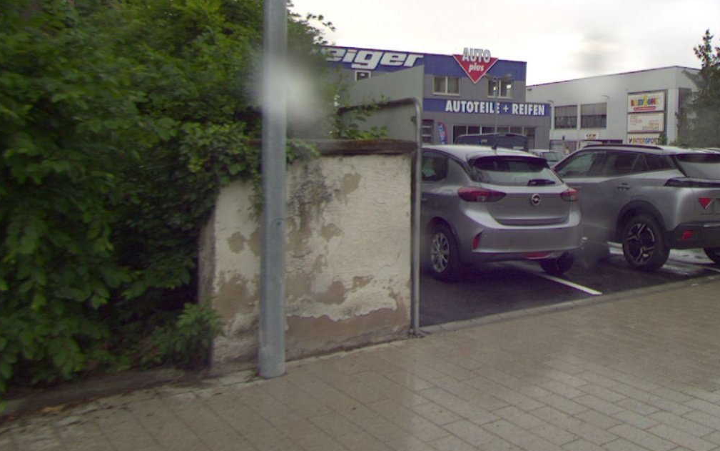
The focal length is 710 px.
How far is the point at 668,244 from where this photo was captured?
8142 mm

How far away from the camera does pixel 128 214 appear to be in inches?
205

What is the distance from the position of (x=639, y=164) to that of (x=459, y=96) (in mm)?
44767

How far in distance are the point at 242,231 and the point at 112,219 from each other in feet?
3.56

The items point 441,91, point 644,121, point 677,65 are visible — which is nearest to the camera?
point 441,91

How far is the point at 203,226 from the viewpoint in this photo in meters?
4.77

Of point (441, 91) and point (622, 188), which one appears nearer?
point (622, 188)

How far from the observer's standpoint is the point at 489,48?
187 feet

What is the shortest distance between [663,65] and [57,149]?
77.3 metres

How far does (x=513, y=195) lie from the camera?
288 inches

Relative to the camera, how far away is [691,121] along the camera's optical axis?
235 feet

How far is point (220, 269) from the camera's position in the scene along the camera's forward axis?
461cm

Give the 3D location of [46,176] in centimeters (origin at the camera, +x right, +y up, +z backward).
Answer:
(-170, 27, -423)

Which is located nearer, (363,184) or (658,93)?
(363,184)

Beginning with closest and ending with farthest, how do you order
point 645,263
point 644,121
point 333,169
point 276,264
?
point 276,264, point 333,169, point 645,263, point 644,121

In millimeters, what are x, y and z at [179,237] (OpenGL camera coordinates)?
(-1146, -66, -4870)

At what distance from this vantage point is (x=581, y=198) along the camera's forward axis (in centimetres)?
778

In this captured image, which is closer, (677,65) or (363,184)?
(363,184)

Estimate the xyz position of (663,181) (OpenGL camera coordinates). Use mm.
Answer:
(3706, 498, -8188)

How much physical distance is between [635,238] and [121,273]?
6.19 metres

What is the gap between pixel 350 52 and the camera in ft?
176

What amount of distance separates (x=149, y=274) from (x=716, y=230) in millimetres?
6400

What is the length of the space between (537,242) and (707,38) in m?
62.4
